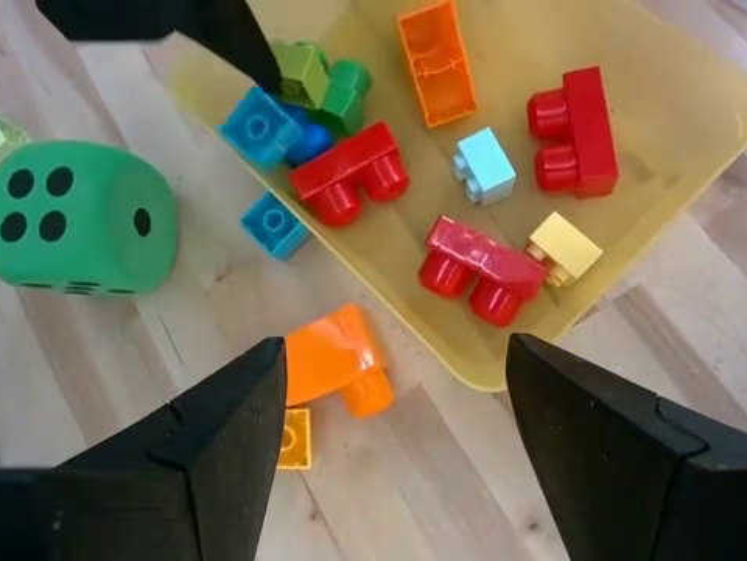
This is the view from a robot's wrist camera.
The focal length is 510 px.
- In a left-right mirrored copy of the photo, which side of the orange block at (430, 28) is the red block at (568, 109) on, left or right?
- left
- To approach the light blue block at (481, 165) from its side facing toward the gripper, should you come in from the left or right, in the camera's view?
- left
